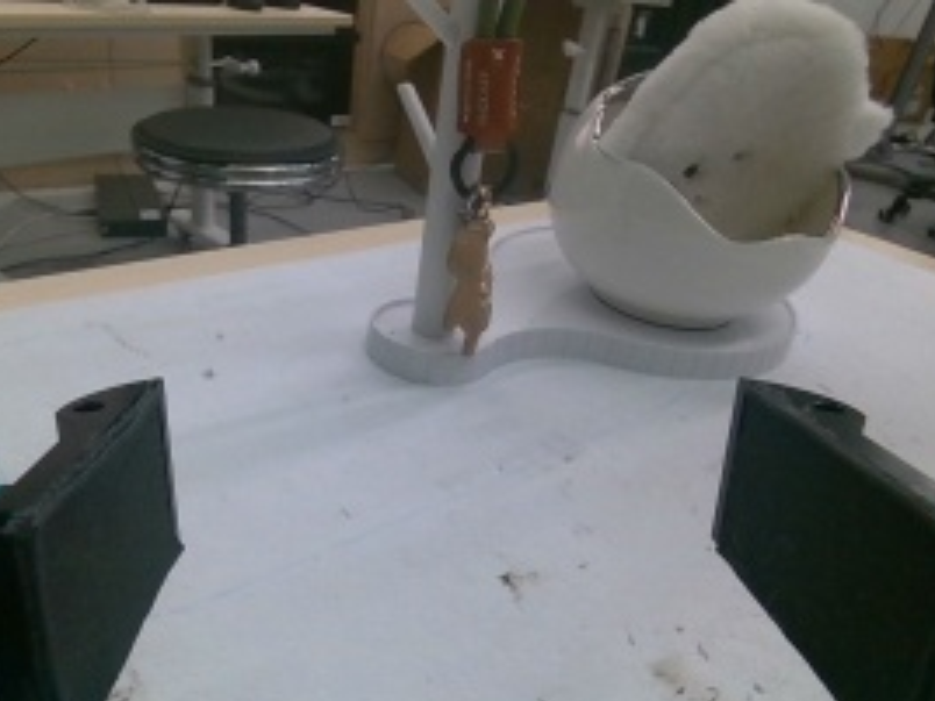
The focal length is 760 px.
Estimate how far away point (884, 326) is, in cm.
44.6
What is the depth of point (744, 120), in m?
0.326
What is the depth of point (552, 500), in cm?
26.9
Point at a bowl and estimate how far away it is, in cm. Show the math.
Pixel: (682, 277)
Edge pixels: (556, 161), (807, 275)
Size in the image = √((807 - 556)² + (275 - 161)²) = 276 px
Physical size ≈ 12.4 cm
Depth = focal length × physical size / size in the image = 760 × 12.4 / 276 = 34.1 cm
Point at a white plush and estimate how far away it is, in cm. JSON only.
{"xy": [748, 116], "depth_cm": 32.4}
